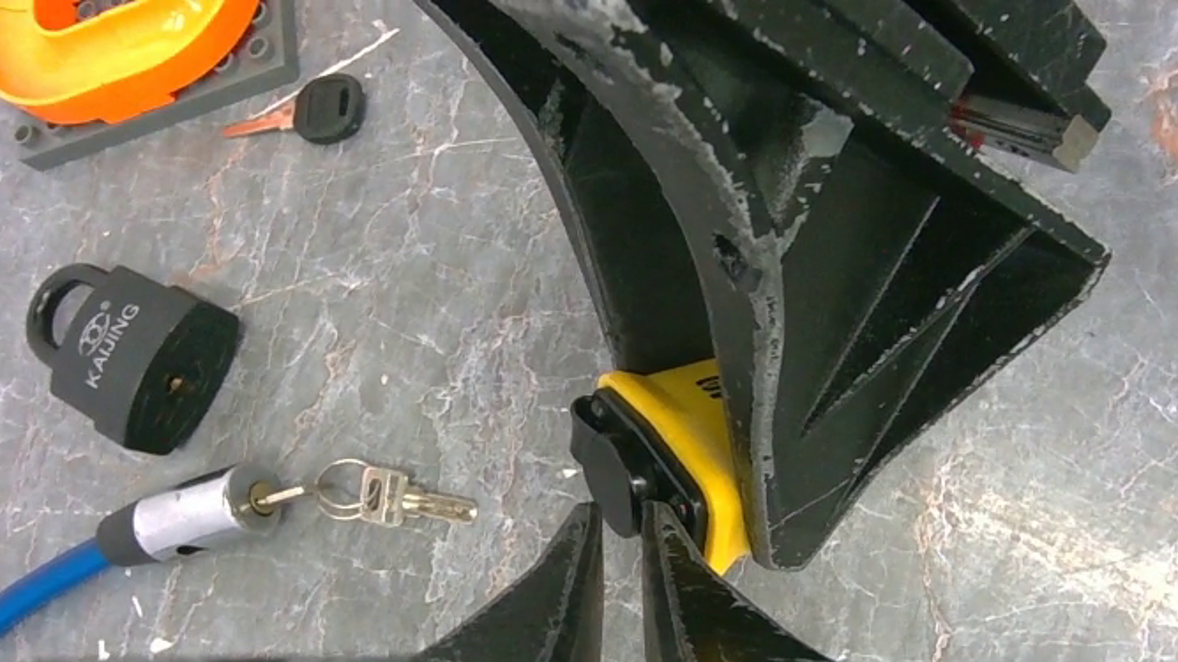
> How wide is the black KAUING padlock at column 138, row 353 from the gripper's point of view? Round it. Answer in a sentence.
The width across the black KAUING padlock at column 138, row 353 works out to 5cm.
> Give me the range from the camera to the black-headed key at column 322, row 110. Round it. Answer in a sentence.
The black-headed key at column 322, row 110 appears at a camera distance of 28cm.
